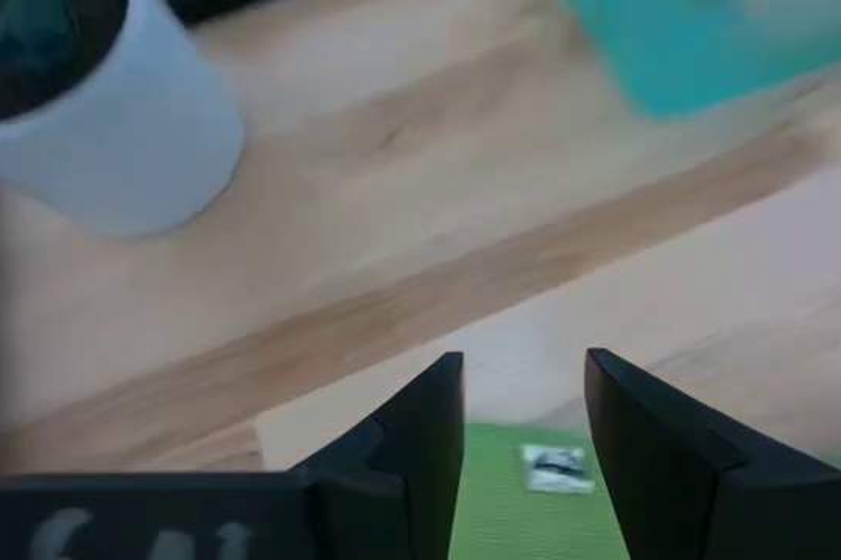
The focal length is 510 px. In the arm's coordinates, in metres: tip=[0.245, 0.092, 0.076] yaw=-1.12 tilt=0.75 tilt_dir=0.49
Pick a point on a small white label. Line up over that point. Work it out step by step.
Small white label: at (552, 464)
Where the gripper would land: (512, 422)
Offset right in the picture ≈ 0.013 m
Offset up in the picture ≈ -0.014 m
Picture right, in the arm's axes = (cos(yaw), sin(yaw)) = (cos(-1.12), sin(-1.12)) = (0.436, -0.900)
Picture up, in the arm's axes = (-sin(yaw), cos(yaw)) = (0.900, 0.436)
Move = offset right × picture right + offset up × picture up = 0.013 × (0.436, -0.900) + (-0.014) × (0.900, 0.436) = (-0.007, -0.018) m
Target = tip + move = (0.245, 0.092) + (-0.007, -0.018) = (0.238, 0.074) m
Distance to move = √((-0.007)² + (-0.018)²) = 0.019 m
Lined up before the move (within 0.02 m)? 0.019 < 0.02, so yes
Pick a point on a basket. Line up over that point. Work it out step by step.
Basket: at (751, 56)
Where the gripper would land: (512, 422)
Offset right in the picture ≈ 0.112 m
Offset up in the picture ≈ 0.157 m
Picture right, in the arm's axes = (cos(yaw), sin(yaw)) = (cos(-1.12), sin(-1.12)) = (0.436, -0.900)
Picture up, in the arm's axes = (-sin(yaw), cos(yaw)) = (0.900, 0.436)
Move = offset right × picture right + offset up × picture up = 0.112 × (0.436, -0.900) + 0.157 × (0.900, 0.436) = (0.190, -0.032) m
Target = tip + move = (0.245, 0.092) + (0.190, -0.032) = (0.435, 0.060) m
Distance to move = √(0.190² + (-0.032)²) = 0.193 m
Lined up before the move (within 0.02 m)? 0.193 ≥ 0.02, so no
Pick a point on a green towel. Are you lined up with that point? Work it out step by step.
Green towel: at (508, 478)
Where the gripper would land: (512, 422)
Offset right in the picture ≈ -0.002 m
Offset up in the picture ≈ -0.019 m
Picture right, in the arm's axes = (cos(yaw), sin(yaw)) = (cos(-1.12), sin(-1.12)) = (0.436, -0.900)
Picture up, in the arm's axes = (-sin(yaw), cos(yaw)) = (0.900, 0.436)
Move = offset right × picture right + offset up × picture up = -0.002 × (0.436, -0.900) + (-0.019) × (0.900, 0.436) = (-0.018, -0.006) m
Target = tip + move = (0.245, 0.092) + (-0.018, -0.006) = (0.227, 0.086) m
Distance to move = √((-0.018)² + (-0.006)²) = 0.019 m
Lined up (within 0.02 m)? 0.019 < 0.02, so yes
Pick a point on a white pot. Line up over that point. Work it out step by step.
White pot: at (120, 133)
Where the gripper would land: (512, 422)
Offset right in the picture ≈ -0.138 m
Offset up in the picture ≈ 0.094 m
Picture right, in the arm's axes = (cos(yaw), sin(yaw)) = (cos(-1.12), sin(-1.12)) = (0.436, -0.900)
Picture up, in the arm's axes = (-sin(yaw), cos(yaw)) = (0.900, 0.436)
Move = offset right × picture right + offset up × picture up = -0.138 × (0.436, -0.900) + 0.094 × (0.900, 0.436) = (0.024, 0.165) m
Target = tip + move = (0.245, 0.092) + (0.024, 0.165) = (0.269, 0.257) m
Distance to move = √(0.024² + 0.165²) = 0.167 m
Lined up before the move (within 0.02 m)? 0.167 ≥ 0.02, so no
